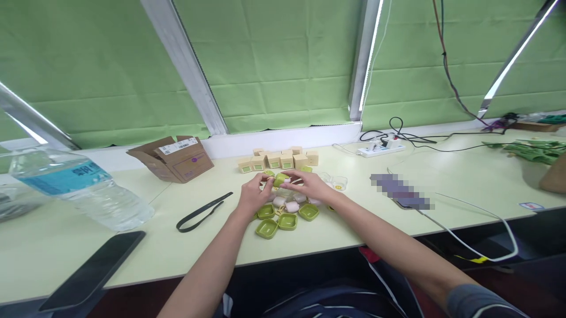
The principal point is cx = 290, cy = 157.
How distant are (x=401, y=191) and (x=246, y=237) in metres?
0.450

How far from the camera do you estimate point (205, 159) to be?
2.090 feet

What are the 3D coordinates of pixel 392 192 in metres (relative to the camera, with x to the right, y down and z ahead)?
(0.310, 0.141, 0.431)

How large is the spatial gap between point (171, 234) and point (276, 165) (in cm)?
41.3

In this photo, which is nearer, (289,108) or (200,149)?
(200,149)

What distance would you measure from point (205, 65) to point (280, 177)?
0.711 metres

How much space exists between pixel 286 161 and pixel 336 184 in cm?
23.2

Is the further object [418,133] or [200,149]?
[418,133]

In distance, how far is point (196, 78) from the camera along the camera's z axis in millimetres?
593

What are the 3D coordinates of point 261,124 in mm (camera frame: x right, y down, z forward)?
(-170, -251, 818)

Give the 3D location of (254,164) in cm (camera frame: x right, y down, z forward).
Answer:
(-15.3, 3.8, 58.9)

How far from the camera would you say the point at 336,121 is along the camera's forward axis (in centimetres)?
83.3

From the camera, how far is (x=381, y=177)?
474 mm

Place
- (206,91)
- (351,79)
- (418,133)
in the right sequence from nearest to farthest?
1. (206,91)
2. (351,79)
3. (418,133)

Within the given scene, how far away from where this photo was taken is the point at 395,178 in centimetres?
43.1

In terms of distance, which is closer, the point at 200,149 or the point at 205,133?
the point at 200,149

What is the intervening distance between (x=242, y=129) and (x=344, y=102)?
0.616m

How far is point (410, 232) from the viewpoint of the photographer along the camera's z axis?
316 millimetres

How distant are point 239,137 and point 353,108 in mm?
653

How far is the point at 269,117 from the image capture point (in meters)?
0.800

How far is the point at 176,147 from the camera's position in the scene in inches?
20.92

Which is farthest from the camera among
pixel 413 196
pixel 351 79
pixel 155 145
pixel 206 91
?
pixel 351 79

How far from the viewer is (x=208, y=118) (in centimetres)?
69.1
